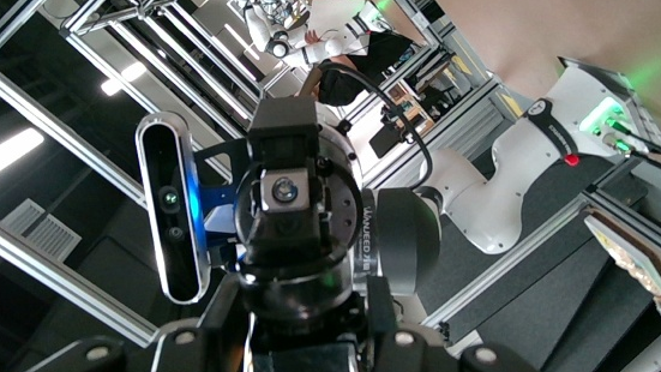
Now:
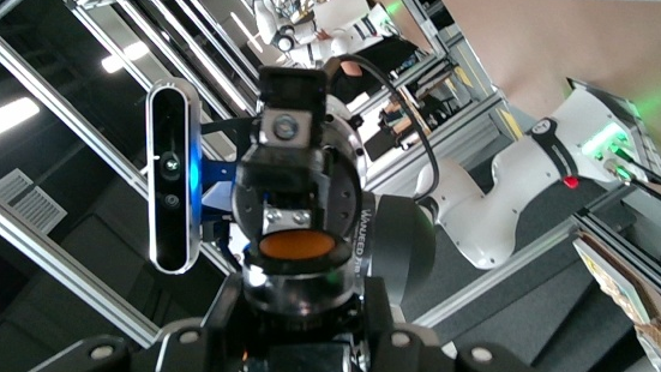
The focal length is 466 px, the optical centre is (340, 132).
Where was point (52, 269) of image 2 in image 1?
[68, 294]
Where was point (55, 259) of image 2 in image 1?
[71, 284]
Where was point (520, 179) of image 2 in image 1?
[520, 162]
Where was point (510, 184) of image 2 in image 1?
[511, 167]
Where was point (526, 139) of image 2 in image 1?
[522, 122]
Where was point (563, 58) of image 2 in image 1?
[552, 38]
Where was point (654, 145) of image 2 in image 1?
[650, 116]
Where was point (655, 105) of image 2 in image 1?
[647, 75]
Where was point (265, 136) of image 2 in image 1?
moved
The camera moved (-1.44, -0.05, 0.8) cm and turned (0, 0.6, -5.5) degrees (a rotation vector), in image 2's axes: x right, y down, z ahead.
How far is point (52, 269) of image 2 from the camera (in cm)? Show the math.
Match in image 1: (68, 294)
Lens distortion: small
Without the rotation = (68, 294) rotated by (0, -0.6, 5.5) degrees = (47, 268)
Parallax in x = 47 - 52 = -5 px, too small to triangulate
Depth: about 100.4 cm
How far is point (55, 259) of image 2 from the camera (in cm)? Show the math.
Match in image 1: (71, 284)
Lens distortion: small
Without the rotation = (71, 284) rotated by (0, -0.6, 5.5) degrees = (51, 258)
Parallax in x = 51 - 55 = -4 px, too small to triangulate
Depth: about 100.1 cm
